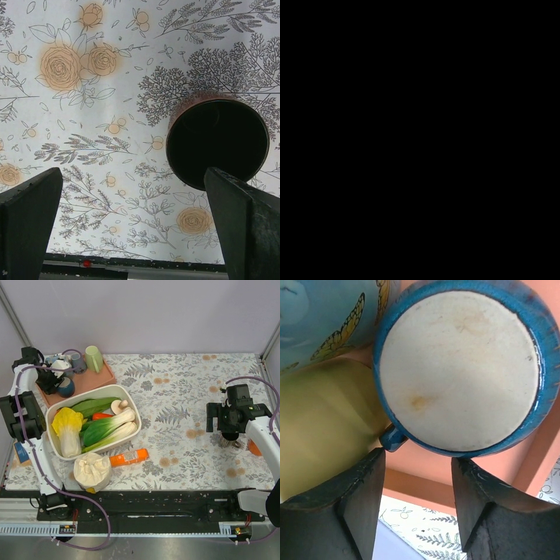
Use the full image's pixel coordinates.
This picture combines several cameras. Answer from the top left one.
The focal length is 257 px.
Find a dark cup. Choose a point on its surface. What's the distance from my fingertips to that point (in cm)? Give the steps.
Where the fingertips would meet: at (132, 172), depth ~ 14.9 cm
Dark cup: at (217, 144), depth ~ 23.3 cm
Forward = object depth - fingertip depth = 23.3 - 14.9 = 8.4 cm
Right of the fingertips ~ 7.6 cm
Down from the fingertips ~ -1.5 cm
Distance = sqrt(forward**2 + right**2 + down**2) = sqrt(8.4**2 + 7.6**2 + (-1.5)**2) = 11.4 cm
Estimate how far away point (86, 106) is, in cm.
25.6
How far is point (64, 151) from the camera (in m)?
0.277
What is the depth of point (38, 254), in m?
0.113
